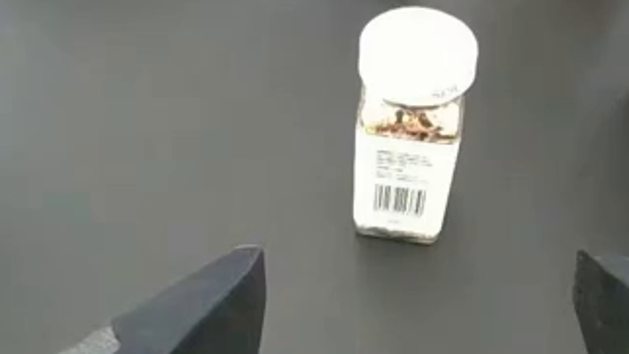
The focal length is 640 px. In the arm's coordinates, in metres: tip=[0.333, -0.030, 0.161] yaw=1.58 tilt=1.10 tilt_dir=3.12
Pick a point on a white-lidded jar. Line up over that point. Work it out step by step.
White-lidded jar: pixel (413, 126)
Going straight down, the gripper lands: below the picture
Offset right in the picture ≈ 0.014 m
Offset up in the picture ≈ 0.122 m
Picture right, in the arm's axes = (cos(yaw), sin(yaw)) = (cos(1.58), sin(1.58)) = (-0.009, 1.000)
Picture up, in the arm's axes = (-sin(yaw), cos(yaw)) = (-1.000, -0.009)
Move = offset right * picture right + offset up * picture up = 0.014 * (-0.009, 1.000) + 0.122 * (-1.000, -0.009) = (-0.122, 0.013) m
New position = tip + move = (0.333, -0.030) + (-0.122, 0.013) = (0.211, -0.017) m
Length of the move = sqrt((-0.122)^2 + 0.013^2) = 0.123 m
Lined up already (within 0.02 m)? 0.123 >= 0.02, so no
